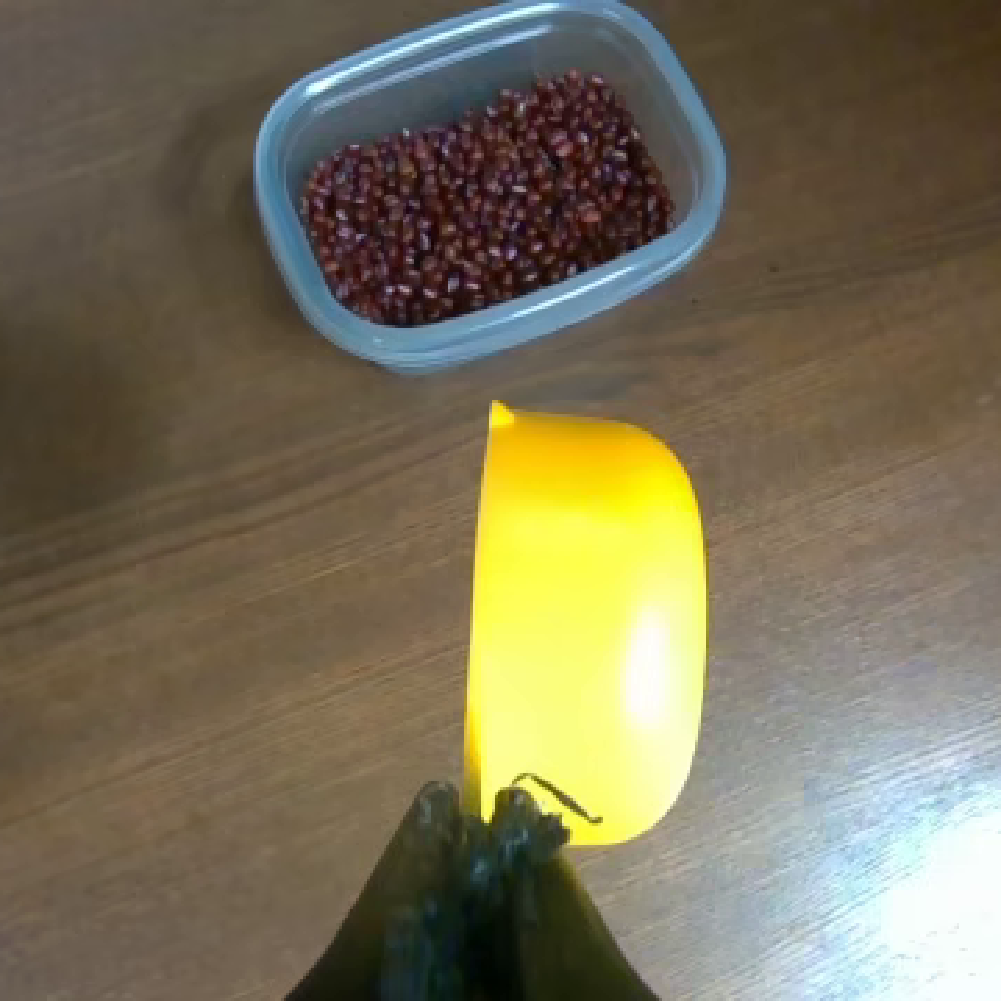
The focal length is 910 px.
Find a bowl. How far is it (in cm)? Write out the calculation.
Location: (426, 73)
Edge pixels: (276, 258), (702, 103)
Span in pixels = √((702 − 276)² + (258 − 103)²) = 453 px
True span ≈ 16.3 cm
Distance = focal length × true span ÷ span in pixels = 910 × 16.3 ÷ 453 = 32.7 cm
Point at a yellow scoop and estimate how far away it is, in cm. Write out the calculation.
Location: (588, 652)
Edge pixels: (475, 620), (705, 634)
Span in pixels = √((705 − 475)² + (634 − 620)²) = 230 px
True span ≈ 2.6 cm
Distance = focal length × true span ÷ span in pixels = 910 × 2.6 ÷ 230 = 10.3 cm
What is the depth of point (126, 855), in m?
0.33
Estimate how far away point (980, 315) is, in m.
0.39
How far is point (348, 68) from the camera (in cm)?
32.3
